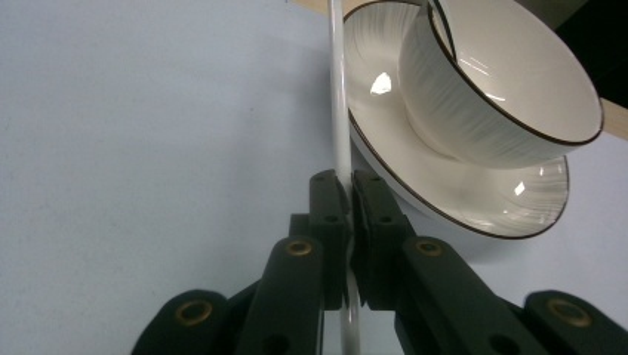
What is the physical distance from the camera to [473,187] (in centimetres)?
20.9

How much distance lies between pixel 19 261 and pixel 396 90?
216 millimetres

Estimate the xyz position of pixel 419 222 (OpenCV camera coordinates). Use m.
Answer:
(0.063, 0.027, 0.191)

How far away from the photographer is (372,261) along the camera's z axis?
7.4 cm

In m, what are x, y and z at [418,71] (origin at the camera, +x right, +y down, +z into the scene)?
(0.052, -0.053, 0.160)

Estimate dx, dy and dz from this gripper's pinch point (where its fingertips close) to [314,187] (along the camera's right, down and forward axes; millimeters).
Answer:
(-9, -5, -20)

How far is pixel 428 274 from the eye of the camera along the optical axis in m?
0.06

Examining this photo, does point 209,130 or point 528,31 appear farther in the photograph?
point 528,31

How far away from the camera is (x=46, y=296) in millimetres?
112

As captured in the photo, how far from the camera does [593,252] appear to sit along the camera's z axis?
0.796ft

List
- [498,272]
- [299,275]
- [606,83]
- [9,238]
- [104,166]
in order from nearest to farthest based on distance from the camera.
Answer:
1. [299,275]
2. [9,238]
3. [104,166]
4. [498,272]
5. [606,83]

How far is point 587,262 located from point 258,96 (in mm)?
262

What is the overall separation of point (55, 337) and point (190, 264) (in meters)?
0.05

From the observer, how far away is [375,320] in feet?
0.50

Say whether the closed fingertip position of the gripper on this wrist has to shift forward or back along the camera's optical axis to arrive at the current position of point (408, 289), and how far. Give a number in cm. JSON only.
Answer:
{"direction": "back", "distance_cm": 4.6}

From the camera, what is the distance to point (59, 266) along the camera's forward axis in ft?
0.38

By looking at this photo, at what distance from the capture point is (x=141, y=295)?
0.12 m

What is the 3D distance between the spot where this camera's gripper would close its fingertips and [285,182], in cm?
6.0

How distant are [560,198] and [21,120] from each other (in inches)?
11.38

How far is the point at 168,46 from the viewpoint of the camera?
17.6 cm

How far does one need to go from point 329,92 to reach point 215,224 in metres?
0.11

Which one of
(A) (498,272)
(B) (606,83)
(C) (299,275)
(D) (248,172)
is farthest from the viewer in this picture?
(B) (606,83)

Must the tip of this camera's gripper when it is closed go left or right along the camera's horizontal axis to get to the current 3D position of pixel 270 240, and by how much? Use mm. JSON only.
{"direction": "left", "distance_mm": 30}

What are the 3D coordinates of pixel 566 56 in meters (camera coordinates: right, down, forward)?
(0.155, -0.075, 0.196)

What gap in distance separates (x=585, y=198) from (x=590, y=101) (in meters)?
0.13

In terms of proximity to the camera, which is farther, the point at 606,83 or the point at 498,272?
the point at 606,83

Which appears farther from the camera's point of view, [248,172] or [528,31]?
[528,31]
